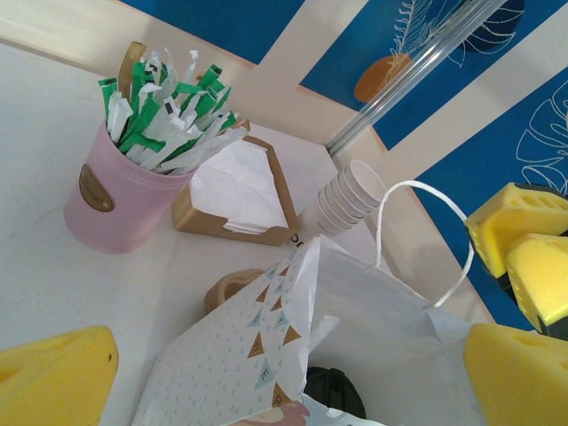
Input: Estimate depth: the spot at pixel (327, 218).
A. 1177mm
B. 2365mm
C. 4754mm
D. 585mm
Output: D
Input: Estimate depth: the spot at pixel (390, 303).
A. 304mm
B. 144mm
Output: A
Input: Estimate depth: the spot at pixel (421, 75).
A. 1823mm
B. 898mm
C. 7519mm
D. 3703mm
Output: B
Input: Estimate depth: the spot at pixel (30, 105).
A. 474mm
B. 126mm
C. 245mm
Output: A
Input: Estimate depth: the spot at pixel (60, 312).
A. 187mm
B. 681mm
C. 357mm
D. 1297mm
Output: C
Input: Estimate depth: the spot at pixel (83, 384).
A. 294mm
B. 43mm
C. 154mm
D. 81mm
Output: D
